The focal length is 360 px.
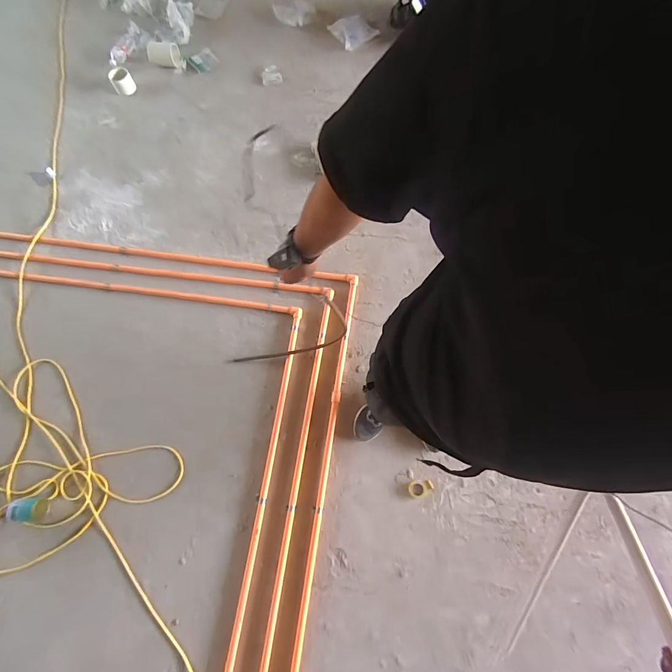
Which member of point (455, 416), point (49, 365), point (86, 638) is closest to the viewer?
point (455, 416)

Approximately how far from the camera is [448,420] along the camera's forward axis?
1.508ft

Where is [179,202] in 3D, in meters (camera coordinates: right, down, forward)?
(-0.765, -0.654, 1.780)

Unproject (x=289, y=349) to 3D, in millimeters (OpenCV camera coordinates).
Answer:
(-195, 58, 1527)

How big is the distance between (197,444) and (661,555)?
1726 millimetres

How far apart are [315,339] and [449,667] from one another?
4.028 feet

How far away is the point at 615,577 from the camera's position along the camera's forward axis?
125.6cm

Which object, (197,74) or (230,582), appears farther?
(197,74)

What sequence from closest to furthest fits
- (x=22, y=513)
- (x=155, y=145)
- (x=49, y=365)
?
1. (x=22, y=513)
2. (x=49, y=365)
3. (x=155, y=145)

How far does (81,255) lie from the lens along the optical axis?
1.69 meters

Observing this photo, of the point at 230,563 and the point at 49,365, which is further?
the point at 49,365

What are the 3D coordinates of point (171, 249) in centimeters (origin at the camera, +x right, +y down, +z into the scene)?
(-77.1, -40.3, 169.9)

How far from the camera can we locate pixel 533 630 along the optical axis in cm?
121.7

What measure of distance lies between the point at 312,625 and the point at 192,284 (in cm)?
141.1

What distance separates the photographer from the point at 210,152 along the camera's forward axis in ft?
6.12

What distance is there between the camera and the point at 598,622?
1208 millimetres

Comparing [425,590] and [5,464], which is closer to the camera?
[425,590]

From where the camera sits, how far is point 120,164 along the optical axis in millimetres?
1834

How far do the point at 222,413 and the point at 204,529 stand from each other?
1.383 ft

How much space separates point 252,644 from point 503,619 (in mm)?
855

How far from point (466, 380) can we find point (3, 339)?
77.14 inches

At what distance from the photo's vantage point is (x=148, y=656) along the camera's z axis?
123.9 cm

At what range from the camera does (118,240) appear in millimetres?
1738
